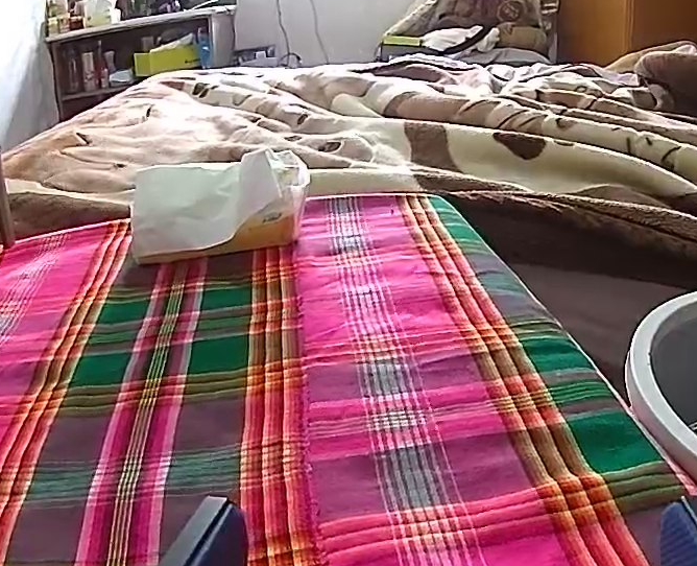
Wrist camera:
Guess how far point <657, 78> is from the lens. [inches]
48.5
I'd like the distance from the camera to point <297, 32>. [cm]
268.9
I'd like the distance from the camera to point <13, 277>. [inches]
19.7
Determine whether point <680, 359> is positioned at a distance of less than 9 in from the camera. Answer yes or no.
no
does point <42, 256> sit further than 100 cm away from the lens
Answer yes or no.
no
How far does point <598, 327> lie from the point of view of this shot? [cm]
64.6
